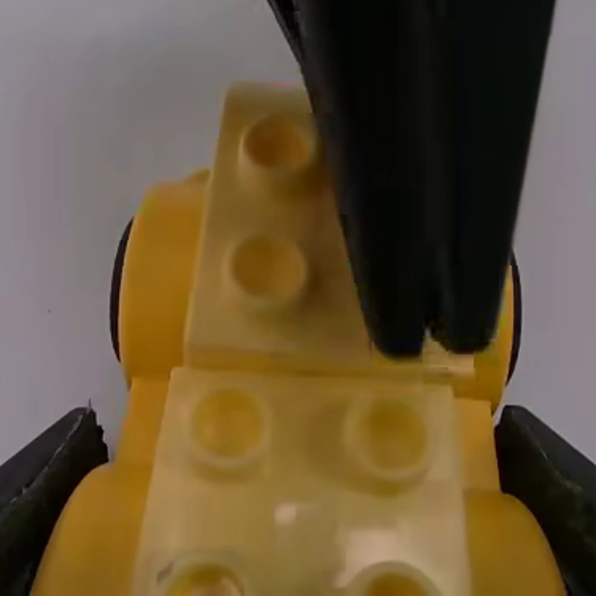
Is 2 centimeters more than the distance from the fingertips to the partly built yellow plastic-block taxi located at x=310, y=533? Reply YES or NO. NO
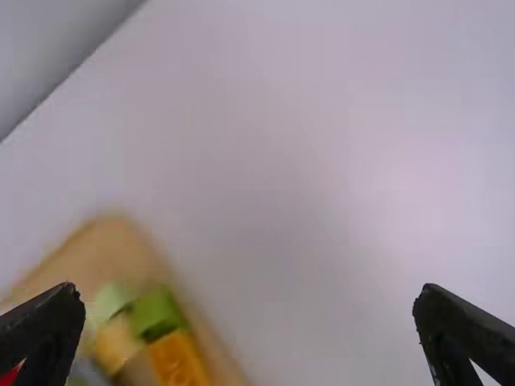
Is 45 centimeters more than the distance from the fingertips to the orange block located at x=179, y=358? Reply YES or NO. YES
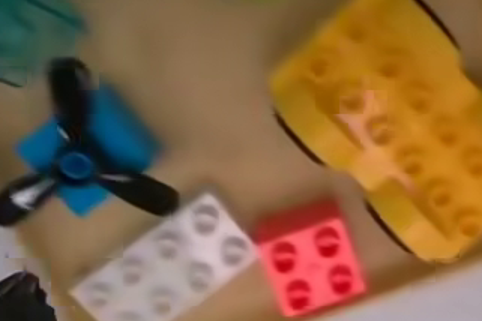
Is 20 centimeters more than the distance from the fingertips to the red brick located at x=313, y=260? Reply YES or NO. YES
